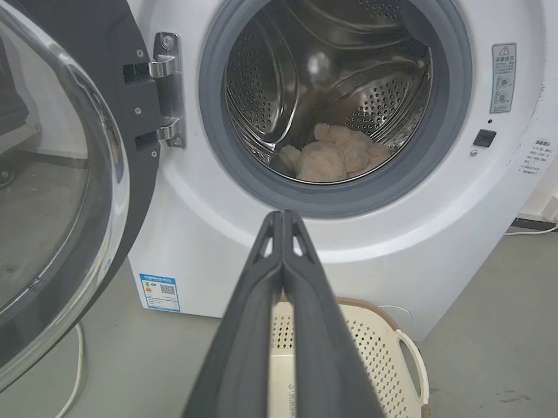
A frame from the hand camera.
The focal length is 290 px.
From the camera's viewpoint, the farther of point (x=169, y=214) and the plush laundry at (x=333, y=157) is the plush laundry at (x=333, y=157).
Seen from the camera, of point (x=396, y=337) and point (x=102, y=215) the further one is point (x=396, y=337).
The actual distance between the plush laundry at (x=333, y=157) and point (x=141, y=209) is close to 40.6 cm.
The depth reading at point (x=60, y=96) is 19.6 cm.
